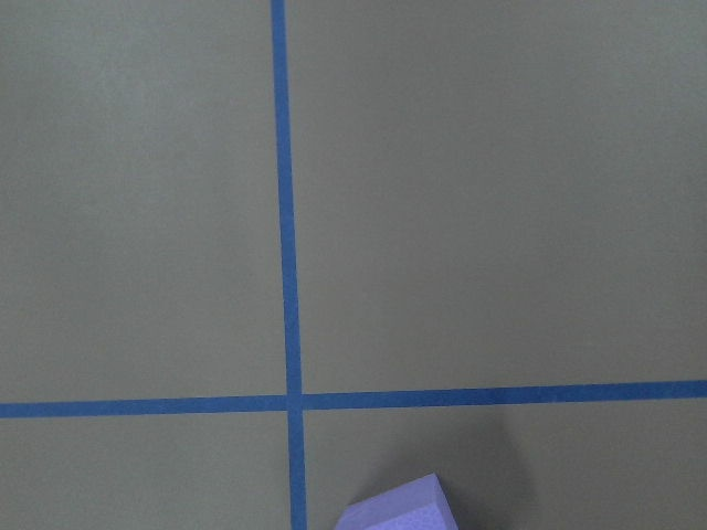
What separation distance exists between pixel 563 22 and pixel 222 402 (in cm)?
33.5

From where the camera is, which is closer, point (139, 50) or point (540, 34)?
point (540, 34)

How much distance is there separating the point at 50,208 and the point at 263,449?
0.23m

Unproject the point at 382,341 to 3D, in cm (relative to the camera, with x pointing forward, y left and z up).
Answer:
(32.8, -1.9, -4.8)

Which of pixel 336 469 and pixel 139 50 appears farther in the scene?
pixel 139 50

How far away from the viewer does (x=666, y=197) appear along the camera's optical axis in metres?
0.31

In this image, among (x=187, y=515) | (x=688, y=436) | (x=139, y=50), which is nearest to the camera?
(x=688, y=436)

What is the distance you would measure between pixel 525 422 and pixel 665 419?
0.262ft

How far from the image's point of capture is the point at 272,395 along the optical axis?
13.14 inches

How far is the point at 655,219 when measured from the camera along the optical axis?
31.2 cm

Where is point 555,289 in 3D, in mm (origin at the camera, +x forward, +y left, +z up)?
(316, -124, -14)

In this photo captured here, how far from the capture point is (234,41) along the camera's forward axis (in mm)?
365

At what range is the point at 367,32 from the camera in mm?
352

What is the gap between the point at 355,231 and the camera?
1.108 feet

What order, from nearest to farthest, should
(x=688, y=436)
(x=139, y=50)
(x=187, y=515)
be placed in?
(x=688, y=436) → (x=187, y=515) → (x=139, y=50)

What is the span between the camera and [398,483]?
12.49 inches

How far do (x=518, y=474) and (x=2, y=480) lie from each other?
34.7 cm

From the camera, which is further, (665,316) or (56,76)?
(56,76)

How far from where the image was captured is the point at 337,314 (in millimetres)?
334

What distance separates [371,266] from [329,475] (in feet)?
0.44

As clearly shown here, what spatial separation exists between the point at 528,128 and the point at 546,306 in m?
0.11

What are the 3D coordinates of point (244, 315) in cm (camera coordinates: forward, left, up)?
(34.2, 7.3, -3.2)

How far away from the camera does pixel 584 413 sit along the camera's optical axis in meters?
0.31
